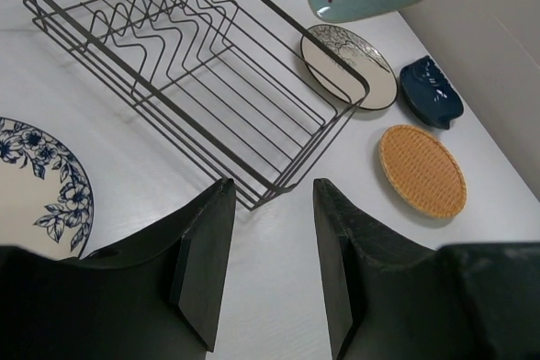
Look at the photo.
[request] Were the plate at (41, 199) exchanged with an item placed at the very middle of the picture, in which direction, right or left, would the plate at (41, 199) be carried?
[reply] right
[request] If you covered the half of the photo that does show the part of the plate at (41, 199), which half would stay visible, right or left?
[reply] right
